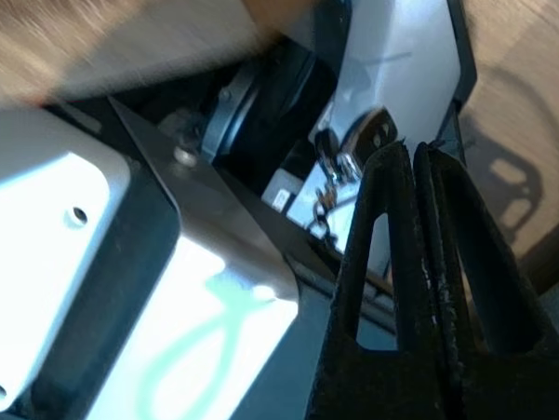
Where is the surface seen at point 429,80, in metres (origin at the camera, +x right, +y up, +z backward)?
(0.115, 0.100, -0.445)

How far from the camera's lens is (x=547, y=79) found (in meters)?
0.65

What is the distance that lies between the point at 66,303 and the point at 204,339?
64mm

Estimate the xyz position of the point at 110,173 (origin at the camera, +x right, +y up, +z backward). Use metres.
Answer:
(-0.068, 0.015, -0.249)

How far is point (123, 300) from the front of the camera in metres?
0.26

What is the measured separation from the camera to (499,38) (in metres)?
0.65

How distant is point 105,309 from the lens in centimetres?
26.6

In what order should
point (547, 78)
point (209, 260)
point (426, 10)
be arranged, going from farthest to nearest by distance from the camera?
point (547, 78), point (426, 10), point (209, 260)

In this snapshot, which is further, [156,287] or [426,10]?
[426,10]

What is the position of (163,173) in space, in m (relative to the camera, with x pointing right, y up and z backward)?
(-0.049, 0.016, -0.261)

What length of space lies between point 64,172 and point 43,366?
10.1 centimetres

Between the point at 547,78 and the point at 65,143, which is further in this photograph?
the point at 547,78

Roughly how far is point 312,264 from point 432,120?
247mm

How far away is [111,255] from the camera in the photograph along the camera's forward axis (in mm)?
264

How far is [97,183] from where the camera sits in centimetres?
24.5

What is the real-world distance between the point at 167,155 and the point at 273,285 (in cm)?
8.6

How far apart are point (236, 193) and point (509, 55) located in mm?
484

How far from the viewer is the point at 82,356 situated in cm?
27.6

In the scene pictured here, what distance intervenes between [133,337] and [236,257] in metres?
0.06

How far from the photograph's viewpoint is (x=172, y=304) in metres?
0.25

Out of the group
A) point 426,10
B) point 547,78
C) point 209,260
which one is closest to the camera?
point 209,260

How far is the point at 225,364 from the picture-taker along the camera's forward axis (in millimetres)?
258
